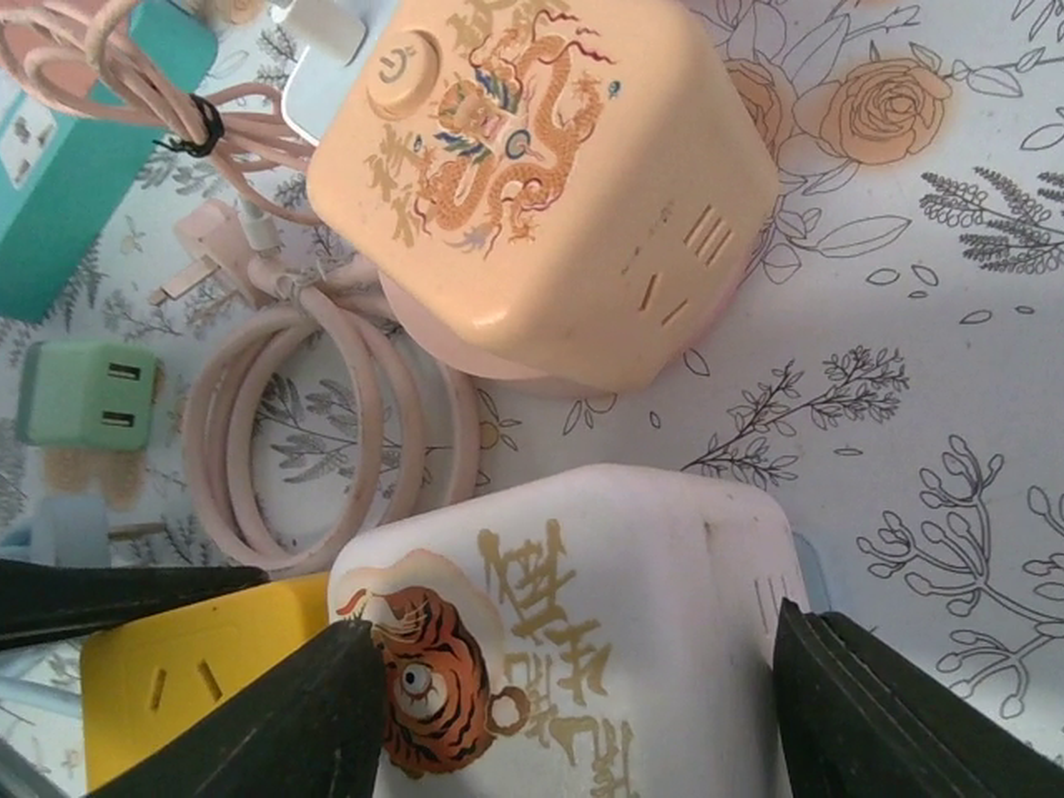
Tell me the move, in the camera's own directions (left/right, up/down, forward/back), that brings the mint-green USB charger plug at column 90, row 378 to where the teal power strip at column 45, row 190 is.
4.0cm left / 7.8cm up / 3.1cm forward
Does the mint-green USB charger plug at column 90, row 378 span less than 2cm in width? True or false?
False
